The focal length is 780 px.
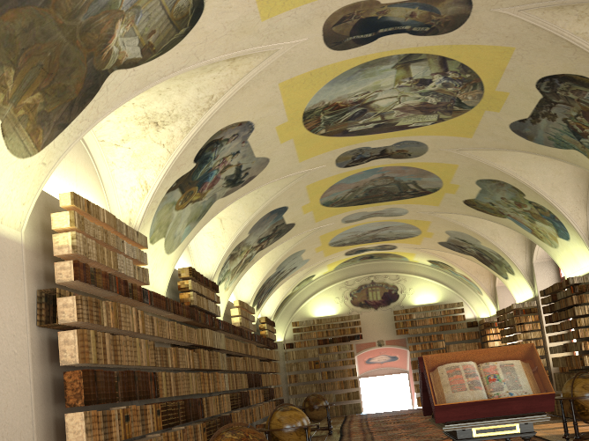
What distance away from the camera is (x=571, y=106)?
15850 millimetres

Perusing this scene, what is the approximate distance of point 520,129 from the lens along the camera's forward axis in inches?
708

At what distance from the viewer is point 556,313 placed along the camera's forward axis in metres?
23.3

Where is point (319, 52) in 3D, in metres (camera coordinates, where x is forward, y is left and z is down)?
(13.67, -0.43, -2.90)

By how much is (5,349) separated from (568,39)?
10124 mm

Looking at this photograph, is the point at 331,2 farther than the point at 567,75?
No

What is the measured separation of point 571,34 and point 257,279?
18.5 metres

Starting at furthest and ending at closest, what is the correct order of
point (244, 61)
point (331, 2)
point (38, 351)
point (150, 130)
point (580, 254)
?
point (580, 254)
point (150, 130)
point (244, 61)
point (331, 2)
point (38, 351)

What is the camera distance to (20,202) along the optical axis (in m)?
10.0

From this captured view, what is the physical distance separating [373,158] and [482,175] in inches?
133

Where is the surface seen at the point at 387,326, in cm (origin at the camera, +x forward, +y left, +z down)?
(3924, -466, 531)

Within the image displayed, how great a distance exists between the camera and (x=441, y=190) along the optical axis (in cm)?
2475

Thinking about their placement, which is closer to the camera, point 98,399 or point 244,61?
point 98,399

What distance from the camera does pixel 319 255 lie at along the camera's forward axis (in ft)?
111

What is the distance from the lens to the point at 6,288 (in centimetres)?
949

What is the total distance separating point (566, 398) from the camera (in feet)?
48.9

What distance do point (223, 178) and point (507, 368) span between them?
9.88 meters

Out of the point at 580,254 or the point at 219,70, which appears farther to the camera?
the point at 580,254

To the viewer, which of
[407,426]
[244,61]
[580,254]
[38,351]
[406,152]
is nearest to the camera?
[38,351]

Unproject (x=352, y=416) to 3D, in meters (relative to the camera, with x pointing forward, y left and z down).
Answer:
(35.35, -2.63, 8.95)

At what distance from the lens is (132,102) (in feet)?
43.2

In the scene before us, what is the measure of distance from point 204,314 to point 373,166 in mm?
6401

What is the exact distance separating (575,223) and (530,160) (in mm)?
2533
